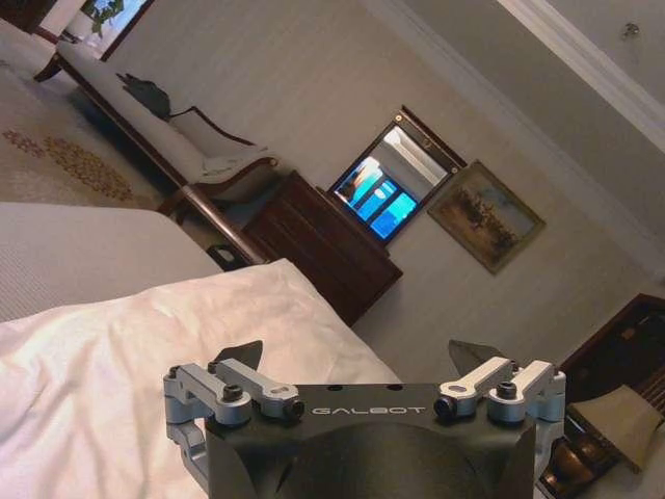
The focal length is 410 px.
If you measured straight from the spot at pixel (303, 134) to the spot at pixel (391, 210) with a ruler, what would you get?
1.01 metres
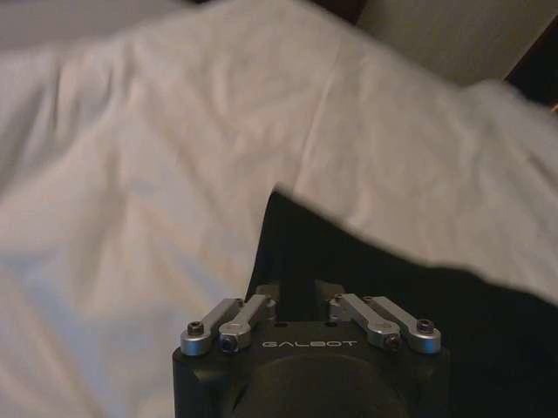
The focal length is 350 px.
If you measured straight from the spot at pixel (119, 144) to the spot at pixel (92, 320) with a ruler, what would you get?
0.21 metres
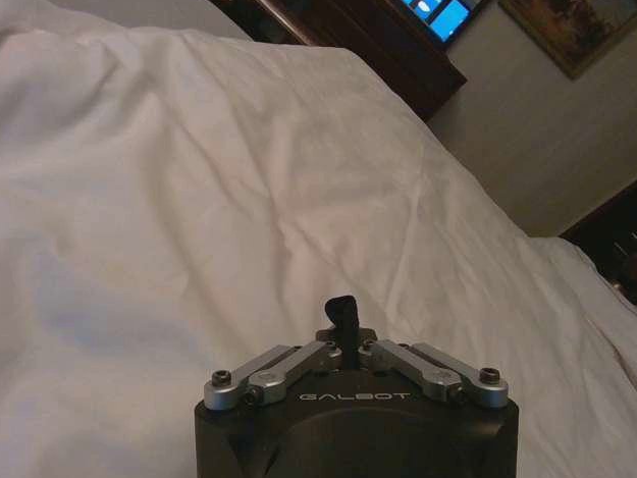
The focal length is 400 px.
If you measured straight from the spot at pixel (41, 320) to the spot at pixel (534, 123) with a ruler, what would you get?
3.57 metres
